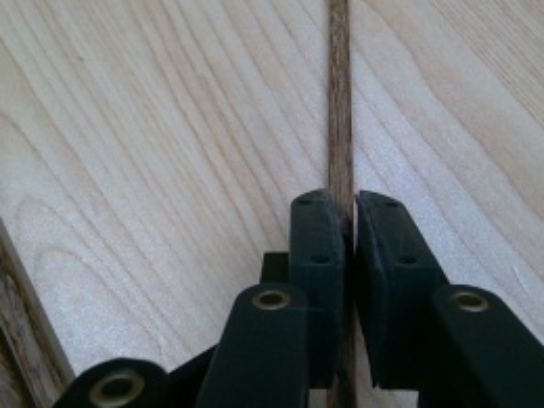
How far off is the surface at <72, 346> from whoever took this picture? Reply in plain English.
Depth: 107 millimetres.
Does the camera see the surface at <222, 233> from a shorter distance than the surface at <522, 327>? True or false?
false
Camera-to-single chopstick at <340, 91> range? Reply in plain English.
About 130 millimetres.
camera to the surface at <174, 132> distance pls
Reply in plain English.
127 millimetres.
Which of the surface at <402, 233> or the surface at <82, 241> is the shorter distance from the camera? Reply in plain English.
It looks like the surface at <402, 233> is nearer.
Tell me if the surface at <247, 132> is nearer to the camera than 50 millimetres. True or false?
false
